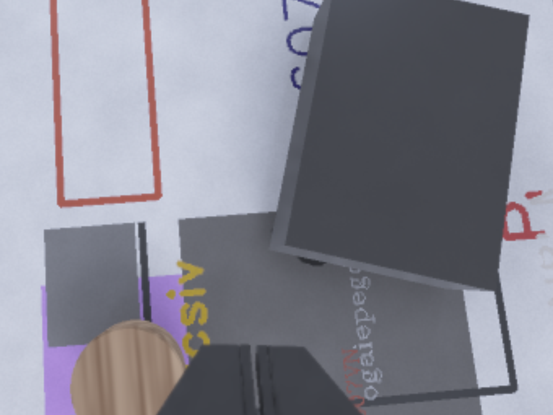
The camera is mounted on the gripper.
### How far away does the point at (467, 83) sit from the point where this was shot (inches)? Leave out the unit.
7.2

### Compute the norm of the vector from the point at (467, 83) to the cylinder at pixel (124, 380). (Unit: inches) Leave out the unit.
5.2

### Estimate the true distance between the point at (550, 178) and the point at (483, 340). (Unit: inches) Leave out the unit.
2.4

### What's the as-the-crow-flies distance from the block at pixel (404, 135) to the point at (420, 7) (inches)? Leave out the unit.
1.6

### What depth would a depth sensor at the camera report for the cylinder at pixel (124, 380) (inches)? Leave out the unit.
6.5

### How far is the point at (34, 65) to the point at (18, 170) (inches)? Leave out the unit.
1.5

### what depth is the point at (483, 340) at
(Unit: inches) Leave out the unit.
8.2

